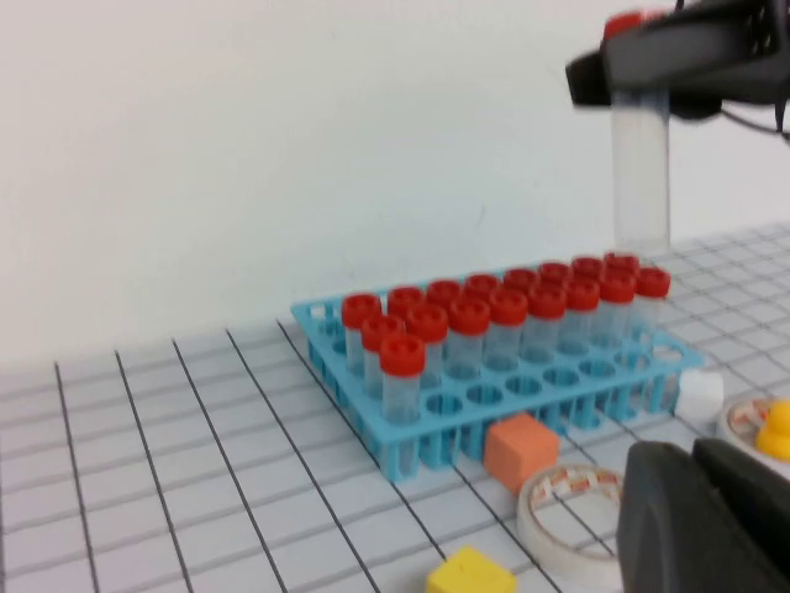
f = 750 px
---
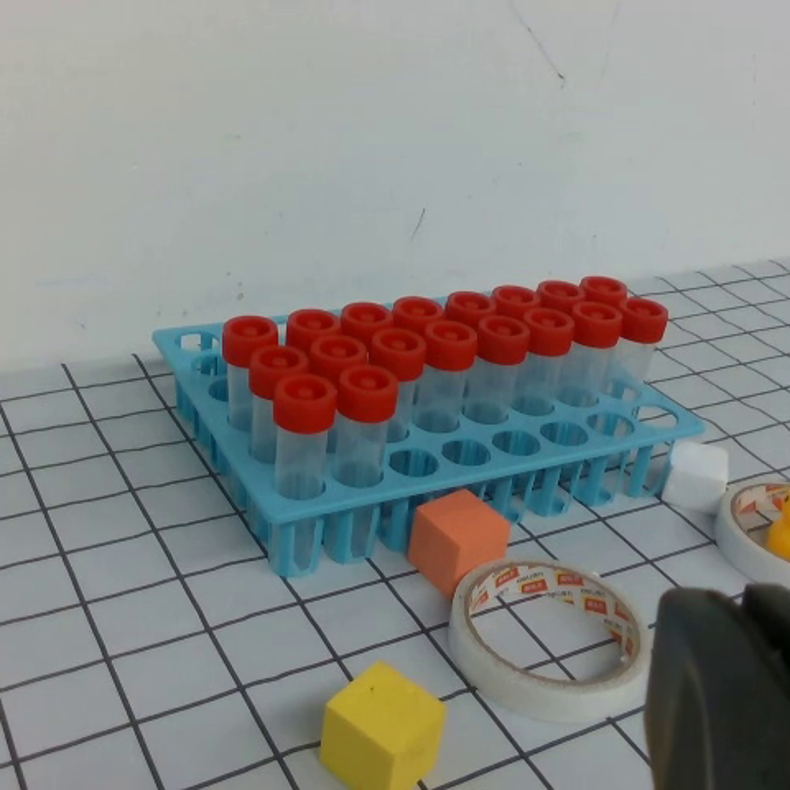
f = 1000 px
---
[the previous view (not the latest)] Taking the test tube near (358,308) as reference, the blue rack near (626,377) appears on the right side in the photo.
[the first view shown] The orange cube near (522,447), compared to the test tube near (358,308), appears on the right side in the image.
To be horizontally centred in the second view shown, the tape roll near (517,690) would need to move left.
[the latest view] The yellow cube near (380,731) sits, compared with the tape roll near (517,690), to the left in the photo.
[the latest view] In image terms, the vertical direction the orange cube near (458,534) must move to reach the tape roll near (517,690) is down.
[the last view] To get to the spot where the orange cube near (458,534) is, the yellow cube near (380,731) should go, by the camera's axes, 4 cm to the right, 6 cm up and 11 cm forward.
